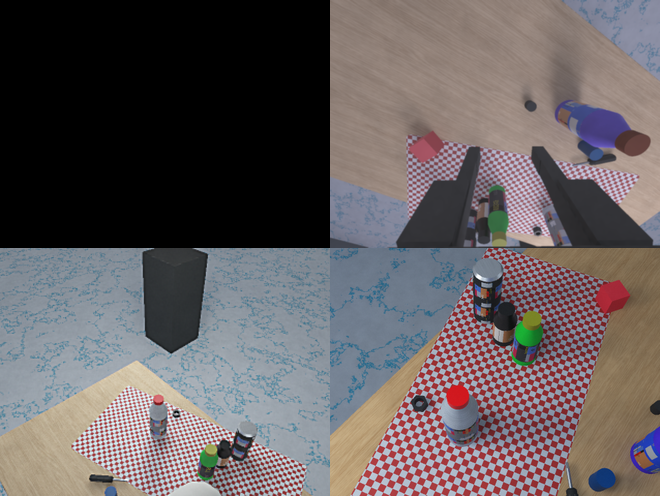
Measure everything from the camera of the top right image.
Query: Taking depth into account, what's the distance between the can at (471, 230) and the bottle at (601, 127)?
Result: Approximately 37.6 cm.
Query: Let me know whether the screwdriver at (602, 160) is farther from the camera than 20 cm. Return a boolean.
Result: True
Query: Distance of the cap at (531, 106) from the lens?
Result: Approximately 26.3 cm.
